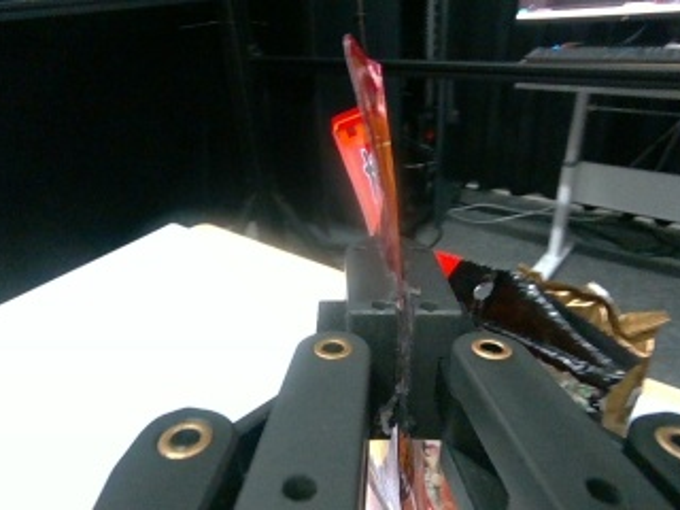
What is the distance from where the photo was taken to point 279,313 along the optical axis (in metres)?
0.572

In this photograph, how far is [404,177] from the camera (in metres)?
1.880

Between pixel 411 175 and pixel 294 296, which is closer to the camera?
pixel 294 296

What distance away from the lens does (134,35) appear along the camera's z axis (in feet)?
4.337

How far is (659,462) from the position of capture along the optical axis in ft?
0.173

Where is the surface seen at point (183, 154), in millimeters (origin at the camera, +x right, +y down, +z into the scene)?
(-535, -346, 1580)

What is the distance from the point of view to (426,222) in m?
2.001

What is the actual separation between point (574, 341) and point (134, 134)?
147.9 centimetres

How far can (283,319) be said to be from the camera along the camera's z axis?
0.560 meters

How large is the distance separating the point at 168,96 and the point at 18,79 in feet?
1.426

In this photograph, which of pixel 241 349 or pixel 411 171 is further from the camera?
pixel 411 171

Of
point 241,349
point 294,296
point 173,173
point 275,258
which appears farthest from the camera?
point 173,173

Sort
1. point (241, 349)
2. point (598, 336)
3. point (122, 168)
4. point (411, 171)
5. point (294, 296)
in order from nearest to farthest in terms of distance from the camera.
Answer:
1. point (598, 336)
2. point (241, 349)
3. point (294, 296)
4. point (122, 168)
5. point (411, 171)

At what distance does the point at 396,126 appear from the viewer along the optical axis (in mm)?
1665

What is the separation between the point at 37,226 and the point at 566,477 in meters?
1.469

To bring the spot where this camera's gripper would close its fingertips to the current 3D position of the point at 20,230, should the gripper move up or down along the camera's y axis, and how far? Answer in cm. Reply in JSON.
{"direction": "up", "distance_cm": 7.1}

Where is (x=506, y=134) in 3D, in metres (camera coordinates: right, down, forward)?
(0.780, -0.561, 2.154)

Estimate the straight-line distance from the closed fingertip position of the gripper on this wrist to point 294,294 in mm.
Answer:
500

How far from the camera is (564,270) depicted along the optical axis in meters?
1.726

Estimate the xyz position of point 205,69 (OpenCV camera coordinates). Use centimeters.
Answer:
(-45.3, -62.5, 154.5)

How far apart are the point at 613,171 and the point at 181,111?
4.751 feet

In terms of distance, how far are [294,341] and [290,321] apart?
0.036 metres

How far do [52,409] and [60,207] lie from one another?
1.001 metres

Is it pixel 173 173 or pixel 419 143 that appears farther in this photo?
pixel 419 143

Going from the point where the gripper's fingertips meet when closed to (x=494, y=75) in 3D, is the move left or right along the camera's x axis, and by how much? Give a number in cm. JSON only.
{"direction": "right", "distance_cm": 34.5}

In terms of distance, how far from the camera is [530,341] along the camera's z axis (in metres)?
0.202

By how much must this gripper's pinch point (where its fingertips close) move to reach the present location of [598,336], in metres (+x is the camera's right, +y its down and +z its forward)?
(0.098, 0.028, 0.078)
